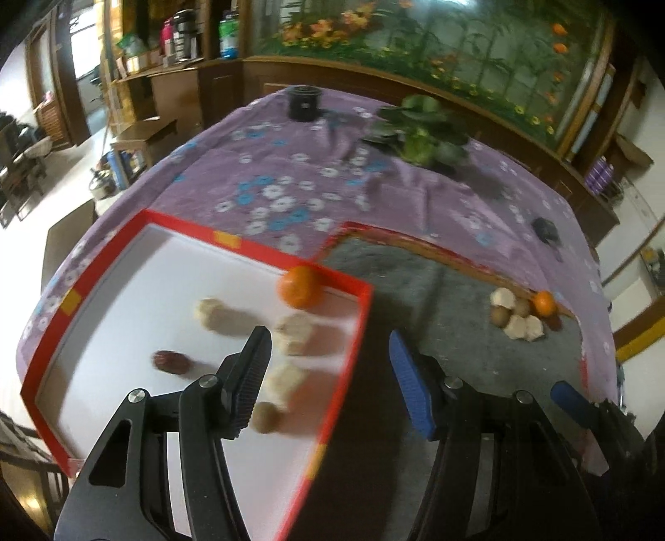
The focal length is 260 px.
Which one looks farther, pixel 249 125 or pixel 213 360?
pixel 249 125

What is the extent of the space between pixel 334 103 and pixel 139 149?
1.064 metres

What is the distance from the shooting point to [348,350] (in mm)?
192

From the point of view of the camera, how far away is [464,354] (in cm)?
20.8

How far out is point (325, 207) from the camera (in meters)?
0.294

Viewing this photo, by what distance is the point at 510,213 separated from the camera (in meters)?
0.364

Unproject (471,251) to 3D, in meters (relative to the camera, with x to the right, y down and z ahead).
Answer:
(0.176, -0.026, 0.283)

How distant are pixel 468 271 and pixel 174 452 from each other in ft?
1.066

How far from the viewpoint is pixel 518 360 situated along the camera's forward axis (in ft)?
0.685

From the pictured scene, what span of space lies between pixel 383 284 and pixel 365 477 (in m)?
0.171

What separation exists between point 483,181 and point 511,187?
0.094m

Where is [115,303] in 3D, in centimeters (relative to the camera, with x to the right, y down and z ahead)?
(-20.6, 3.0, 18.1)

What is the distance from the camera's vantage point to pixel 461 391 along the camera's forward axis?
6.9cm

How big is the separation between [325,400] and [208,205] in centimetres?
25.0

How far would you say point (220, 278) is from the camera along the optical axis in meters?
0.216

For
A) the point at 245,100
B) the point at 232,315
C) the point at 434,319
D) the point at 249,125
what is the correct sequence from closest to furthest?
the point at 232,315
the point at 434,319
the point at 249,125
the point at 245,100

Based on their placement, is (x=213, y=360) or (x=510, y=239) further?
(x=510, y=239)

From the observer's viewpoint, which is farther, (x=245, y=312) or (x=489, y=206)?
(x=489, y=206)

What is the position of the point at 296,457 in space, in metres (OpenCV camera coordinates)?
(-0.023, 0.125, 0.140)

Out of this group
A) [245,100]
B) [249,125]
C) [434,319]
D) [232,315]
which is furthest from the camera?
[245,100]

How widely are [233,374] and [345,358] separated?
4.78 inches

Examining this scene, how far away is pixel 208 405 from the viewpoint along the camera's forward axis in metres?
0.064

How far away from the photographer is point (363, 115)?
48.1cm
